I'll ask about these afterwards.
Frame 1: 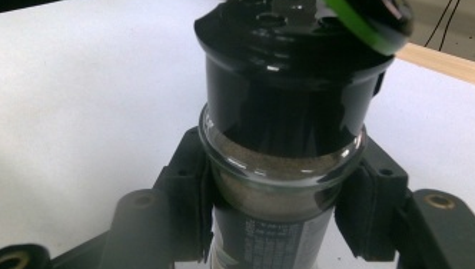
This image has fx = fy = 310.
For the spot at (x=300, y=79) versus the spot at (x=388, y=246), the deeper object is the spot at (x=388, y=246).
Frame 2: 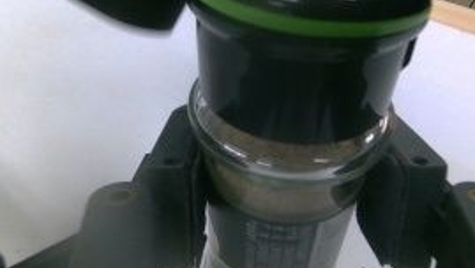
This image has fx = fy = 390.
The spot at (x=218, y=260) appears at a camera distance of 8.9 cm.
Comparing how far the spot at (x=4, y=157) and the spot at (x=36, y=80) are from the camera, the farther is the spot at (x=36, y=80).
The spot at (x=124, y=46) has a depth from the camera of 24.7 cm.
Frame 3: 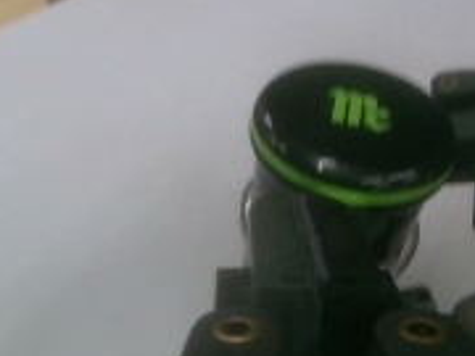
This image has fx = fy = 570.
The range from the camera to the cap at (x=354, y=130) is 9.6 cm.
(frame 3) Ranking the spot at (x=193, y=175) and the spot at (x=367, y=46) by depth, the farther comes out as the spot at (x=367, y=46).
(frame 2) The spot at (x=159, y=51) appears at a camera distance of 24.3 cm.
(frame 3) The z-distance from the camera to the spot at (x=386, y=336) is 6.8 cm.
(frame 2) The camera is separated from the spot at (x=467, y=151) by 17.9 cm.
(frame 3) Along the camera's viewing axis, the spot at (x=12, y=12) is 37.5 cm out.
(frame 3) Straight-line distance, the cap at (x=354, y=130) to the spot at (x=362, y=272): 2.7 cm.
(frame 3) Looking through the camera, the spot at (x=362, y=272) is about 7.8 cm away.
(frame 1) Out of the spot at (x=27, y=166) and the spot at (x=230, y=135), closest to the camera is the spot at (x=230, y=135).
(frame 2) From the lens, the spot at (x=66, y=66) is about 22.9 cm away.
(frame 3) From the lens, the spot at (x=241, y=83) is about 30.3 cm away.
